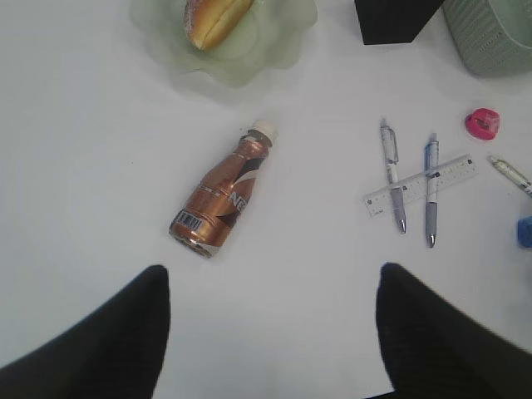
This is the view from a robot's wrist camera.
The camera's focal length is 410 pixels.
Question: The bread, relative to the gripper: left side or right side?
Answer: left

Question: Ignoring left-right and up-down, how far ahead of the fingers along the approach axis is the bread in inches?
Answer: 16 inches

